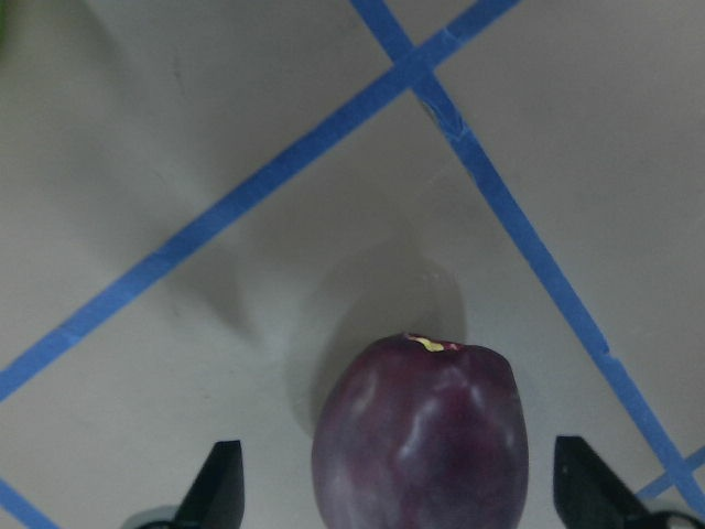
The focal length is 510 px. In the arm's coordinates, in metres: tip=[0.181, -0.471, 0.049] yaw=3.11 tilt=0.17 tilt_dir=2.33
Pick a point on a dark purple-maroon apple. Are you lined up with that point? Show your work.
Dark purple-maroon apple: at (420, 440)
Going straight down, the gripper lands at: (392, 442)
Gap right in the picture ~ 0.008 m
Gap up in the picture ~ 0.001 m
Picture right, in the arm's axes = (cos(yaw), sin(yaw)) = (cos(3.11), sin(3.11)) = (-1.000, 0.032)
Picture up, in the arm's axes = (-sin(yaw), cos(yaw)) = (-0.032, -1.000)
Move = gap right * picture right + gap up * picture up = 0.008 * (-1.000, 0.032) + 0.001 * (-0.032, -1.000) = (-0.008, -0.001) m
New position = tip + move = (0.181, -0.471) + (-0.008, -0.001) = (0.173, -0.472) m
Distance to move = sqrt((-0.008)**2 + (-0.001)**2) = 0.008 m
Lined up (within 0.02 m)? 0.008 < 0.02, so yes
